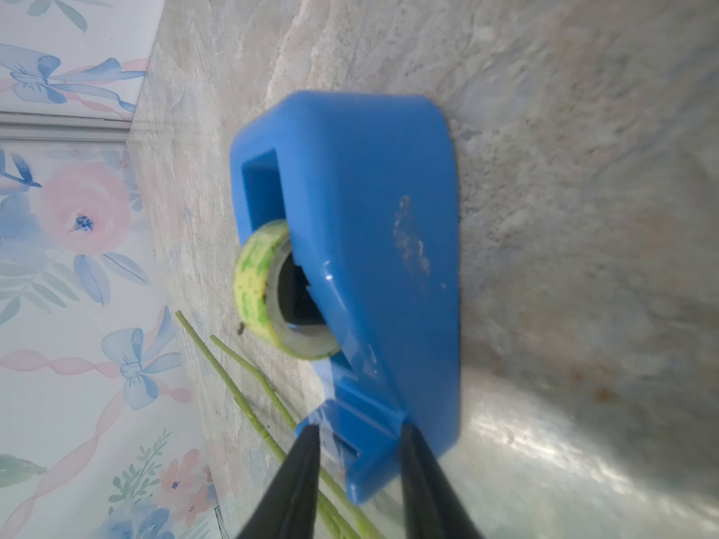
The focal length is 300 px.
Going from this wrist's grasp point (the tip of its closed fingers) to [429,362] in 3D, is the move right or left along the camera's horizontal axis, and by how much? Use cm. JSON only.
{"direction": "right", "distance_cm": 2.0}

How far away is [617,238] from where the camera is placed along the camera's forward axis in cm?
6.8

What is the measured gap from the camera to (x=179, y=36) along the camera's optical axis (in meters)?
0.236

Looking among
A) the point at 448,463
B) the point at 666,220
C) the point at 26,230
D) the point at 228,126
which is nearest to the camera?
the point at 666,220

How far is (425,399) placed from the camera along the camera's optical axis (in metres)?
0.097

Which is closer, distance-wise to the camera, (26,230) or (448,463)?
(448,463)

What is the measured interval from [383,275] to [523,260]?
0.041 meters

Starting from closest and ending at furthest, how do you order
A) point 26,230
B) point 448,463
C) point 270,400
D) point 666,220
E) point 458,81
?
1. point 666,220
2. point 458,81
3. point 448,463
4. point 270,400
5. point 26,230

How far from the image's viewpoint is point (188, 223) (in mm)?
330

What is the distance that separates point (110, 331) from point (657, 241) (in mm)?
695

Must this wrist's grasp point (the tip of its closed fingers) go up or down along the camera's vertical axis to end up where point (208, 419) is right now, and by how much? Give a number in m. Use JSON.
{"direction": "down", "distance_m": 0.175}

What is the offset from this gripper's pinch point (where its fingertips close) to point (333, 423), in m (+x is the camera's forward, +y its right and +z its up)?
(0.010, -0.011, 0.000)

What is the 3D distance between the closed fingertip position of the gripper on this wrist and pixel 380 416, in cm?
0.8

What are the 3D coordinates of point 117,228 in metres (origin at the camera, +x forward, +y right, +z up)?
(0.536, -0.426, 0.068)

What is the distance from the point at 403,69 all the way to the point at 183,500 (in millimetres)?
802

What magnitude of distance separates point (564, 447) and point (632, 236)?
0.192 ft

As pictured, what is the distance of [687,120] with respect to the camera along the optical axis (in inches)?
2.24

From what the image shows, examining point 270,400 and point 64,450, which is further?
point 64,450

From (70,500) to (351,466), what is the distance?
691 mm

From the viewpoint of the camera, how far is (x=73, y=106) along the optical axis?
0.431 metres

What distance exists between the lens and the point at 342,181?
6.9 cm

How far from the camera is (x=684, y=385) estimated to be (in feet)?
0.212

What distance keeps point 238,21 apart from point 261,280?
0.542 feet

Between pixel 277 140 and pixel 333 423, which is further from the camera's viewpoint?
pixel 333 423

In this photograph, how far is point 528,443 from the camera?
9.4 cm

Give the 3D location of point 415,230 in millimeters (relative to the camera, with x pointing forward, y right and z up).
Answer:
(84, 15, 10)

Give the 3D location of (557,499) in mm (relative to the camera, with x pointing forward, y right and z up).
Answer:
(91, 61, -65)
